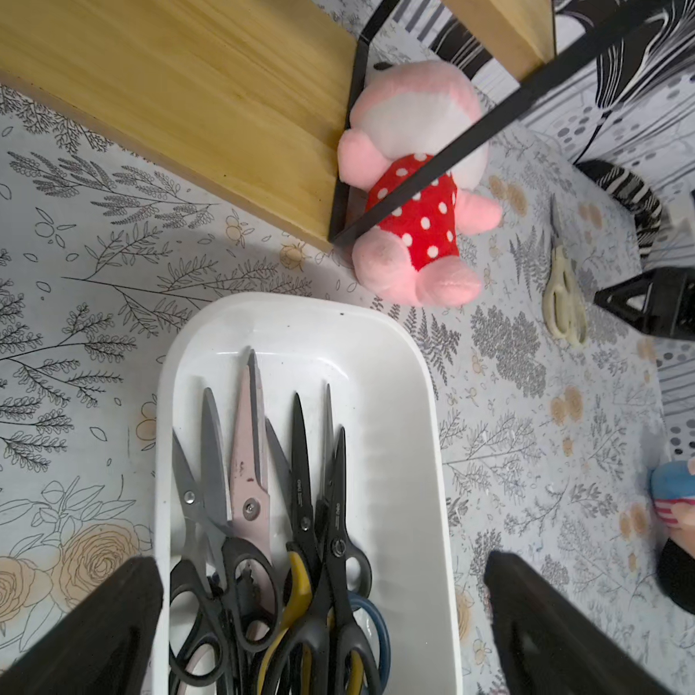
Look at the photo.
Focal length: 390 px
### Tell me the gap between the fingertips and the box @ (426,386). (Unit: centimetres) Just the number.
17.2

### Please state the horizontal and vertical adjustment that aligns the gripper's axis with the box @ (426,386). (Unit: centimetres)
7.1 to the right and 4.4 down

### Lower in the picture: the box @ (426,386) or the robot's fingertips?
the robot's fingertips

